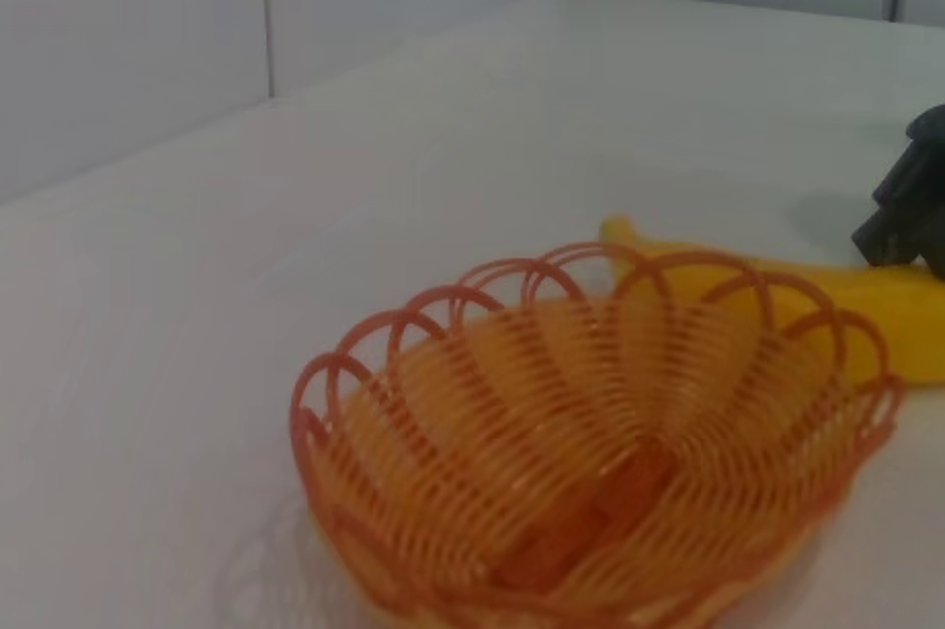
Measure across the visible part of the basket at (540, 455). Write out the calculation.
Real span ~ 13.4 cm
Opposite edges: (292, 439), (886, 439)
Span in the image = 886 - 292 = 594 px
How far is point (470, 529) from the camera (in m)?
0.317
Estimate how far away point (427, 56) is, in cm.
81.9
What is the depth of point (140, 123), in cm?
64.5
